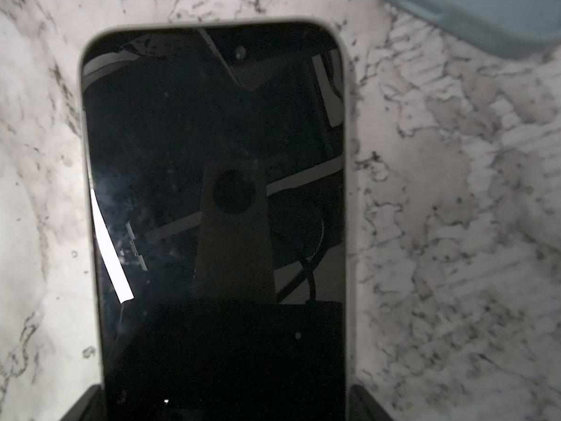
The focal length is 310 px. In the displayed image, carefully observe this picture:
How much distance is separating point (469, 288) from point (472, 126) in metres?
0.044

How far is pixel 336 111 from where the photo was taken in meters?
0.094

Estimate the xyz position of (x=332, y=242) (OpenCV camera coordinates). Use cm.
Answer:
(1.4, 0.9, 9.4)

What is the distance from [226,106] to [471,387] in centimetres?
10.8

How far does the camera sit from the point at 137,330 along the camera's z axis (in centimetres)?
8.5

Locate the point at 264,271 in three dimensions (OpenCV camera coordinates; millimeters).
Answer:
(-5, 17, 90)

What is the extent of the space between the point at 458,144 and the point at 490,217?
2.2 centimetres

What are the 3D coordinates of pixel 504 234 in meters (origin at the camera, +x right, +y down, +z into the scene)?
(0.064, 0.007, 0.103)

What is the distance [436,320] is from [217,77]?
0.093 metres

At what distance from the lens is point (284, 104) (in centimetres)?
9.1

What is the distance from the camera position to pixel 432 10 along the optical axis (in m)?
0.100

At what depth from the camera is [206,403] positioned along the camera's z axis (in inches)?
3.49

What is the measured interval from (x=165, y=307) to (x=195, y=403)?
0.029m

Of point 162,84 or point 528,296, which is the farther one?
point 528,296

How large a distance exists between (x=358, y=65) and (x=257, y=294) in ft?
0.225

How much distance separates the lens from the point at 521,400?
10.5 cm

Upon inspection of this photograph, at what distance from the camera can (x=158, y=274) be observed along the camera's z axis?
0.086m

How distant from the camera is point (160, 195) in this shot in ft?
0.279

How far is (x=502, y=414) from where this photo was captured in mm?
105
